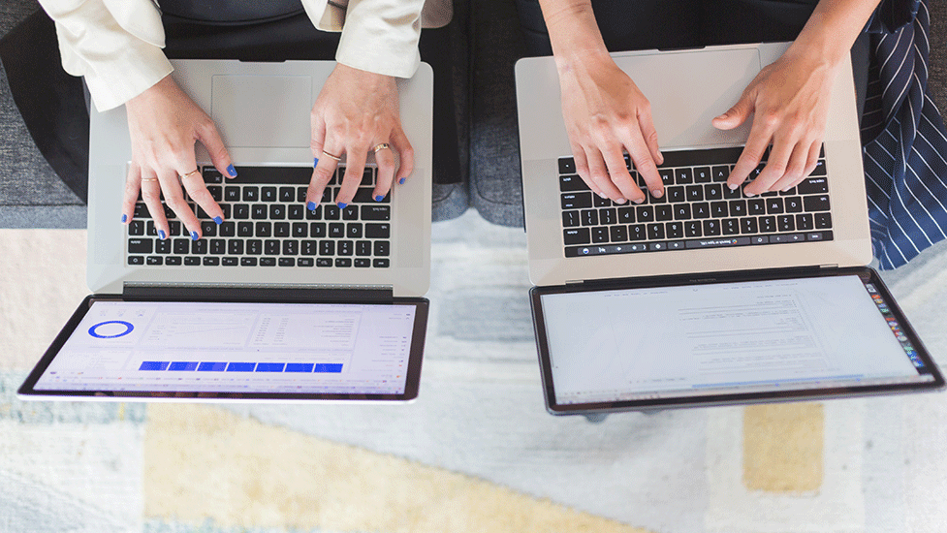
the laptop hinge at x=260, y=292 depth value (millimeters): 629
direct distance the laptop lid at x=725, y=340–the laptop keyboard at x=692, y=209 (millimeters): 140
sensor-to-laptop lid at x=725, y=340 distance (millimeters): 563
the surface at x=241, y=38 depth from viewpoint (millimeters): 724
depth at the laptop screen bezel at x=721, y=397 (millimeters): 535
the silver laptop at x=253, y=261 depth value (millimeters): 637
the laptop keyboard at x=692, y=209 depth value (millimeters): 628
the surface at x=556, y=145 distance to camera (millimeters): 642
